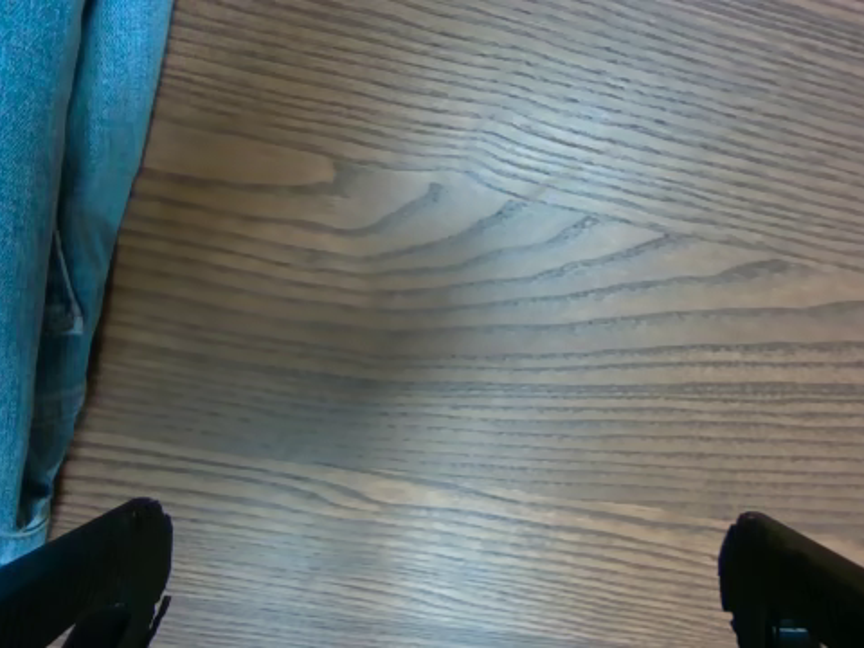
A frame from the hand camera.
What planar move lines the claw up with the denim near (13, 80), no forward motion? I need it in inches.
left by 4.5 inches / up by 2.5 inches
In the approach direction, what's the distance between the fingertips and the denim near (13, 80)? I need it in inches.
about 3.6 inches
